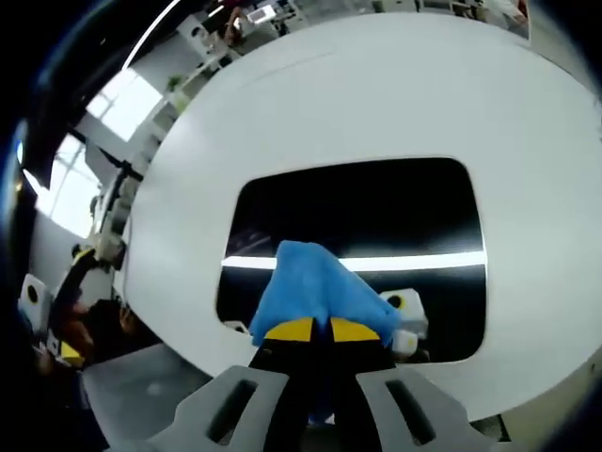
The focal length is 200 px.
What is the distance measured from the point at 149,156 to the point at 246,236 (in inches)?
197.28

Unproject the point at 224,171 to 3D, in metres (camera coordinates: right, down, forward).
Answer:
(-0.126, -0.085, 0.258)

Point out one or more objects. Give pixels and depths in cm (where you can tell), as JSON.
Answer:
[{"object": "bunched cloth", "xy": [310, 287], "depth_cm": 11.7}, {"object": "mirror", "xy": [376, 212]}]

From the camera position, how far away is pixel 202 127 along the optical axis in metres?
0.40

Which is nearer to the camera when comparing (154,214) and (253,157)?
(253,157)

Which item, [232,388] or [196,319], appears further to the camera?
[196,319]

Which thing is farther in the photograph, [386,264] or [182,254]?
[182,254]

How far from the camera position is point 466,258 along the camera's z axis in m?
0.10

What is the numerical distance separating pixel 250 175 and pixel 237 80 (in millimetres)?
508

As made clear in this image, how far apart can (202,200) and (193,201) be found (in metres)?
0.03

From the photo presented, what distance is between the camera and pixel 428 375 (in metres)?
0.09

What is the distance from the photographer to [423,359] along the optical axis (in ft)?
0.31

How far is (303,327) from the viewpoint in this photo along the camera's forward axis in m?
0.10

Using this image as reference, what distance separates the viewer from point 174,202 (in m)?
0.30

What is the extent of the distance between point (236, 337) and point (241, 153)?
23.5cm

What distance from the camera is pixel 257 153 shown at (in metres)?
0.24

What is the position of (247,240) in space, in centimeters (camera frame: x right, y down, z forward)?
(-6.2, 1.0, 18.5)

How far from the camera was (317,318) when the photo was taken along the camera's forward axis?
0.11 metres
